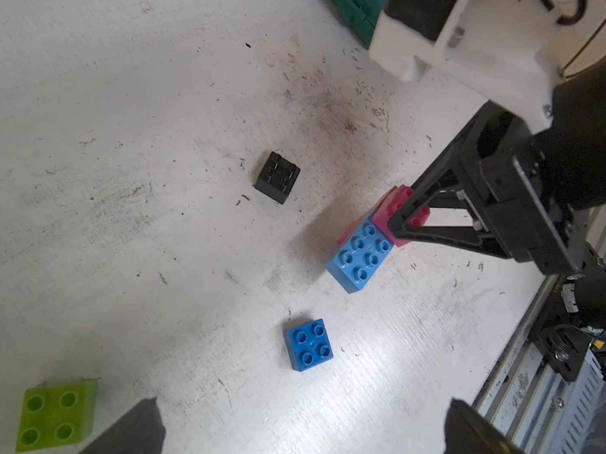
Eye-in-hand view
Input: What is the lateral distance, with direction, from the gripper tips to the lime green brick near (59, 407), in cm? Round it. Tell me briefly.
Output: Should be 14 cm to the left.
Input: Is the lime green brick near (59, 407) beyond where the jaws end up after a 11 cm advance along their pointing direction?
Output: no
